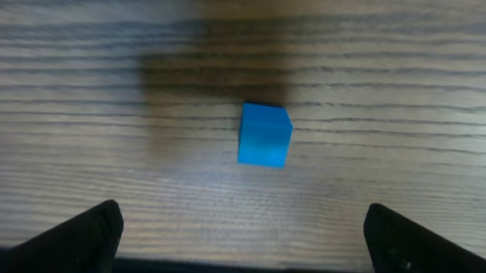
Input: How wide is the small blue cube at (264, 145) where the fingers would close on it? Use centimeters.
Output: 2.7
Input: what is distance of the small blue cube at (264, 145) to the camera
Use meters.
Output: 0.135
